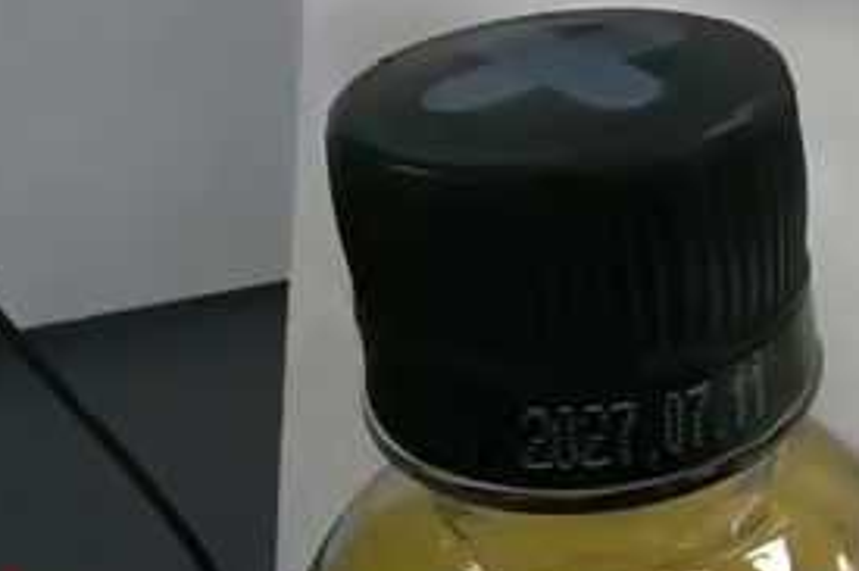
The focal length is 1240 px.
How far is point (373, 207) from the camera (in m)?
0.072
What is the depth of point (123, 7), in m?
1.723
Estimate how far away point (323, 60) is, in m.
0.729
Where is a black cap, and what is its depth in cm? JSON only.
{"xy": [573, 235], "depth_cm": 6.8}
